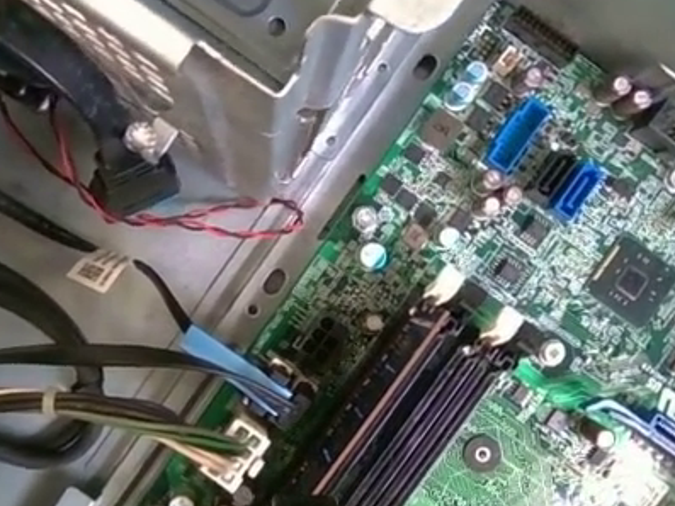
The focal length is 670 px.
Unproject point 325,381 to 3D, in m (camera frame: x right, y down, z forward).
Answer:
(-0.004, 0.040, 0.208)

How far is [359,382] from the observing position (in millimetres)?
201

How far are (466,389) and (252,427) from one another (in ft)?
0.221

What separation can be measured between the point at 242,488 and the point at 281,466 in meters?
0.015

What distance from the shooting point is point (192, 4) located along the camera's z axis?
0.223m

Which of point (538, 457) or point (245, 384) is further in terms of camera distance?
point (538, 457)

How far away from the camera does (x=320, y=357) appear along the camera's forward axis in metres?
0.198

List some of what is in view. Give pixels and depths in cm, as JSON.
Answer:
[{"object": "ram", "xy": [378, 398], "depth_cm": 17.7}]

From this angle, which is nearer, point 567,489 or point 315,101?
point 315,101

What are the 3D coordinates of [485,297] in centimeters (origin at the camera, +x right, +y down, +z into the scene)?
(4.3, 1.4, 20.4)

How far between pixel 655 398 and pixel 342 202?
4.64 inches

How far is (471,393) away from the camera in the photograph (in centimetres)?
20.9

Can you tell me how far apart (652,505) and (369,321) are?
11.3 cm

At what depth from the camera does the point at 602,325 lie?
0.726ft

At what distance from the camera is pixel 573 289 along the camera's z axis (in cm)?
22.0

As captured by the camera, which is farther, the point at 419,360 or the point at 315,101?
the point at 419,360

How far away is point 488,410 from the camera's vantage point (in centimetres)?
21.6

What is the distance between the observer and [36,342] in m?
0.208
